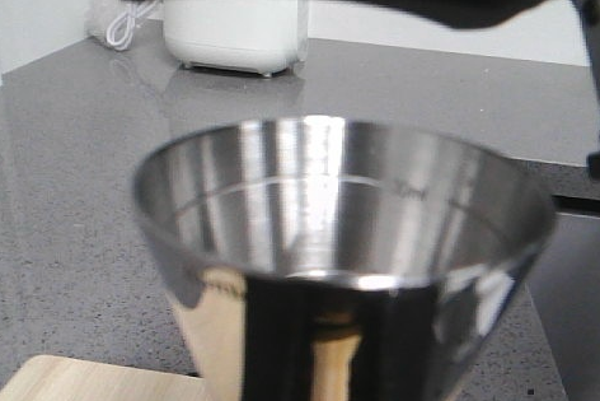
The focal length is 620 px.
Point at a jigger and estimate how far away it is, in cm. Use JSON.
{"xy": [341, 257], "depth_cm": 10.6}
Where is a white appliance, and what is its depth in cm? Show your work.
Location: (254, 33)
Endpoints: (164, 35), (305, 35)
Size in the image = 305 - 164 = 141 px
Actual size ~ 21.0 cm
Distance from the camera = focal length * actual size / size in the image = 620 * 21.0 / 141 = 92.3 cm
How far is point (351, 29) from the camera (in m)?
1.260
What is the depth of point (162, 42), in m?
1.091
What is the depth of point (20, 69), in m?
0.867
